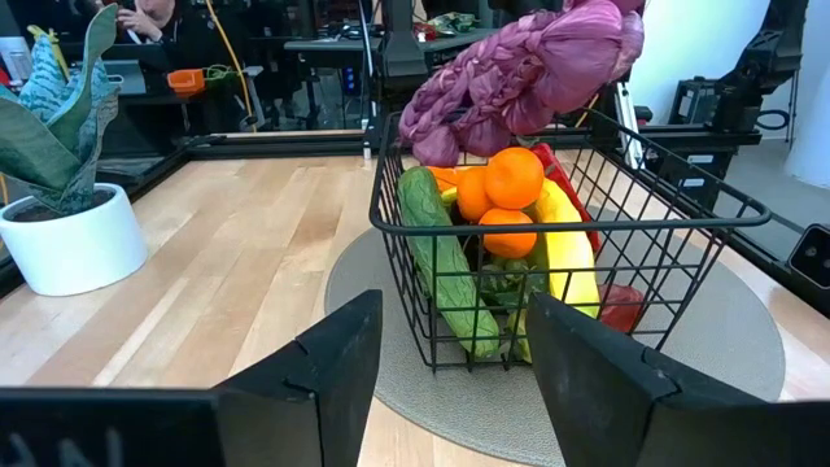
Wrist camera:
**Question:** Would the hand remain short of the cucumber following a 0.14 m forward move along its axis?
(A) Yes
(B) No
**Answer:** (A) Yes

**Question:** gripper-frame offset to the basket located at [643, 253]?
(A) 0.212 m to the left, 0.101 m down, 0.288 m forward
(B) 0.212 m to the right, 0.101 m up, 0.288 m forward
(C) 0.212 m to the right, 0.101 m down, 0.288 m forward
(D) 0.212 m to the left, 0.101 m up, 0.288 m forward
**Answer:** (C) 0.212 m to the right, 0.101 m down, 0.288 m forward

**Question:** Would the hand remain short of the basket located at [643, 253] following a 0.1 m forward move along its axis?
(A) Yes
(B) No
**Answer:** (A) Yes

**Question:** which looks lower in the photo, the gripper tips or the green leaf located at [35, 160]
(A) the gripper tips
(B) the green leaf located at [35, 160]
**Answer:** (A) the gripper tips

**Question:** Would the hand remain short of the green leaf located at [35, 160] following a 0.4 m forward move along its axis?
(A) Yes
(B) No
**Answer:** (B) No

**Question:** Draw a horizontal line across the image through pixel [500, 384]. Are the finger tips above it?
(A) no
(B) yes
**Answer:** (B) yes

